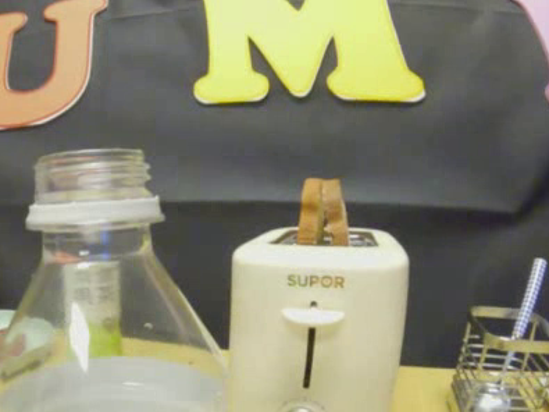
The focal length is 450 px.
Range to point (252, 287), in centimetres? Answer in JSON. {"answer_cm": 27.7}
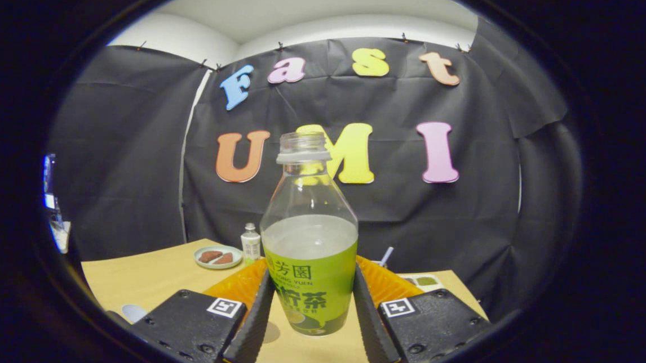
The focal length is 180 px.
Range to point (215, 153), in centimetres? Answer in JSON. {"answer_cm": 83.3}
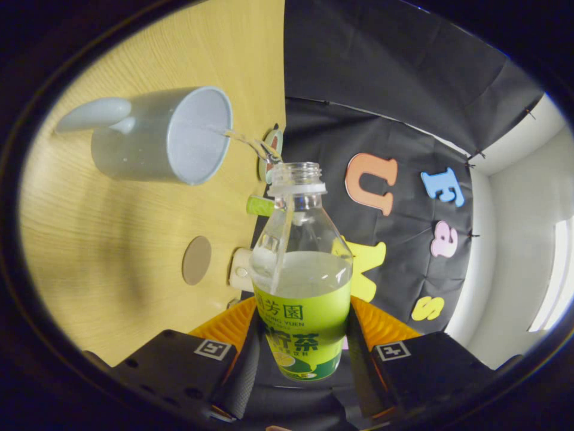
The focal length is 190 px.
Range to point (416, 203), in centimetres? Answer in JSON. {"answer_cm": 83.3}
